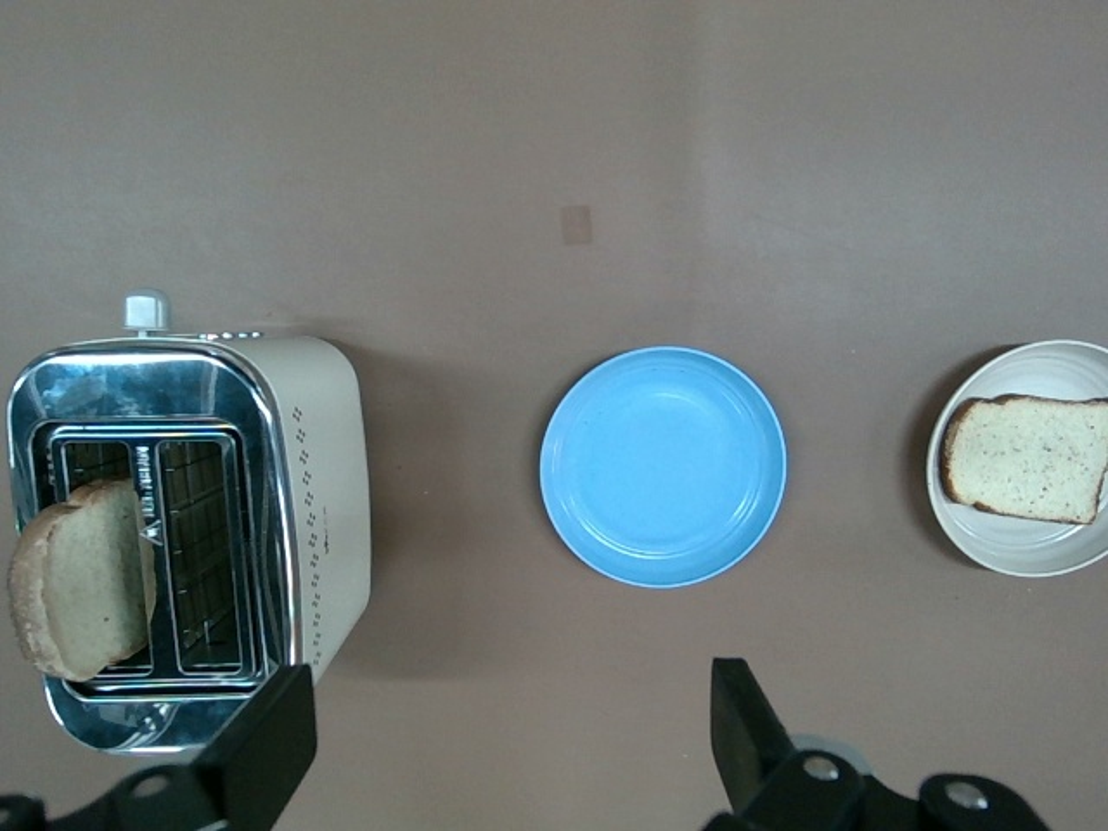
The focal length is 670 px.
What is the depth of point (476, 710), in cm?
59.2
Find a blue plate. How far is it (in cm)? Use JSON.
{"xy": [662, 464], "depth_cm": 55.3}
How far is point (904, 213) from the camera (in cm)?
53.3
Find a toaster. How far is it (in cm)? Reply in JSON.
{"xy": [321, 470], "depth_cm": 43.2}
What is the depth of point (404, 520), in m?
0.563
